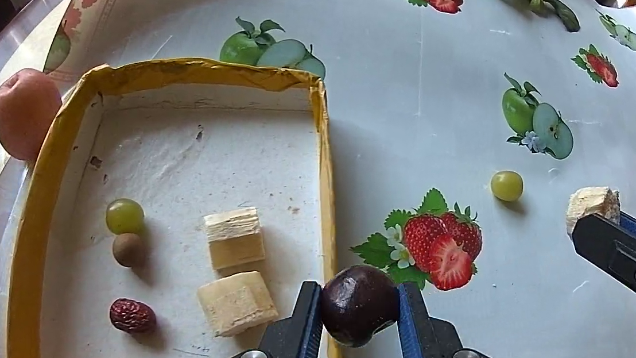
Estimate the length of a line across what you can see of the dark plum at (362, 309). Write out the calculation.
Physical span ≈ 2.4 cm
Edges: (337, 274), (378, 331)
Span in the image = √((378 - 337)² + (331 - 274)²) = 70 px
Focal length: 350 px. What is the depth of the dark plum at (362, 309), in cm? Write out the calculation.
Depth = focal length × physical span / span in the image = 350 × 2.4 / 70 = 12.0 cm
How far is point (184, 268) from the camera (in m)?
0.198
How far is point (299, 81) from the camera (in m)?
0.235
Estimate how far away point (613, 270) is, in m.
0.113
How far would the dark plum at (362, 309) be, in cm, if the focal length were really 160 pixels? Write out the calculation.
Depth = focal length × physical span / span in the image = 160 × 2.4 / 70 = 5.5 cm
